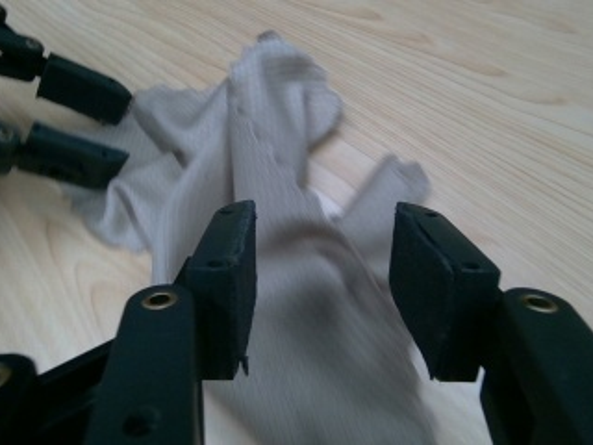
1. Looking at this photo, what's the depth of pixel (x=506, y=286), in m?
0.158 m
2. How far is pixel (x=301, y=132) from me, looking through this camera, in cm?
19.7 cm
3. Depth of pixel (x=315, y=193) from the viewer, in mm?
185 mm
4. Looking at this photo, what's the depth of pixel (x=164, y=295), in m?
0.067 m
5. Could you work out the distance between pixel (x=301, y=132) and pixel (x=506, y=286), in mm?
113 mm
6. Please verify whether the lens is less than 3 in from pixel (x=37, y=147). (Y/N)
N
